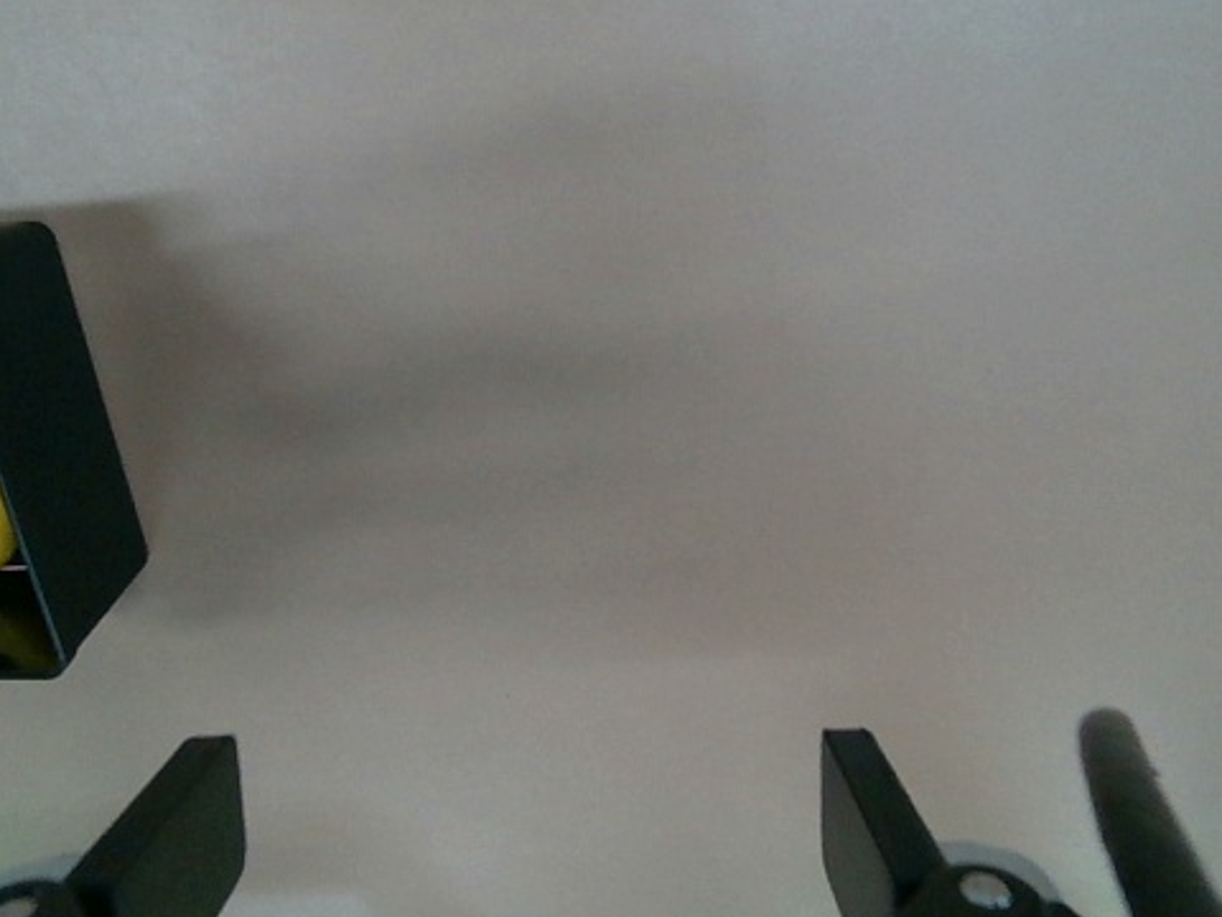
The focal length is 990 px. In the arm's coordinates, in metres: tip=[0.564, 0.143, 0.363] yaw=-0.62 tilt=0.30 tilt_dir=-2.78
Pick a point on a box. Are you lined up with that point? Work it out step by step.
Box: pixel (44, 447)
Going straight down, the gripper lands at: (688, 254)
Offset right in the image ≈ -0.328 m
Offset up in the image ≈ -0.094 m
Image right, in the arm's axes = (cos(yaw), sin(yaw)) = (cos(-0.62), sin(-0.62)) = (0.814, -0.581)
Image up, in the arm's axes = (-sin(yaw), cos(yaw)) = (0.581, 0.814)
Move = offset right × image right + offset up × image up = -0.328 × (0.814, -0.581) + (-0.094) × (0.581, 0.814) = (-0.322, 0.114) m
Target = tip + move = (0.564, 0.143) + (-0.322, 0.114) = (0.242, 0.257) m
Distance to move = √((-0.322)² + 0.114²) = 0.342 m
Lined up (within 0.02 m)? 0.342 ≥ 0.02, so no
